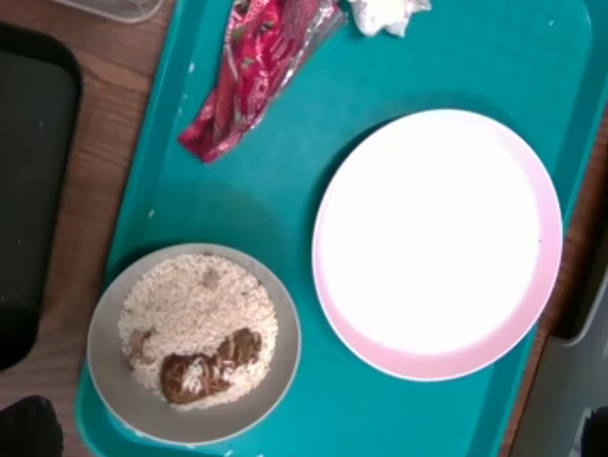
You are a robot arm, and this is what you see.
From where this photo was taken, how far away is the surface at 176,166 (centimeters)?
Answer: 34.7
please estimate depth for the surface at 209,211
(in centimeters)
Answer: 35.4
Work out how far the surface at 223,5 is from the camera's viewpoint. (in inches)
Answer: 13.4
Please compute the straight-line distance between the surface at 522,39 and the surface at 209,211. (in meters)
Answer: 0.254
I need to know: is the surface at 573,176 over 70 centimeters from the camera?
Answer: no
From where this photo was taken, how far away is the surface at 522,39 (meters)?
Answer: 0.388
